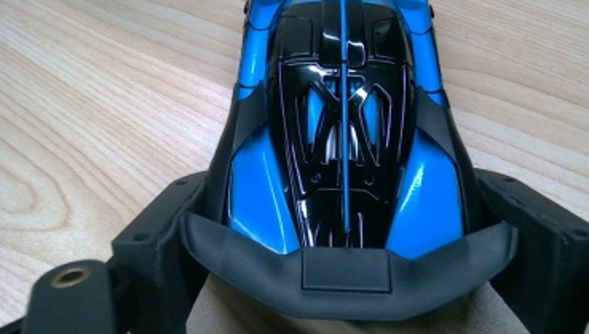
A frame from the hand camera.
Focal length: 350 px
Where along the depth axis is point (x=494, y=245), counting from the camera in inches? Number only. 2.6
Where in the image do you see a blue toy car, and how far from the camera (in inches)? (x=345, y=127), 3.1 in
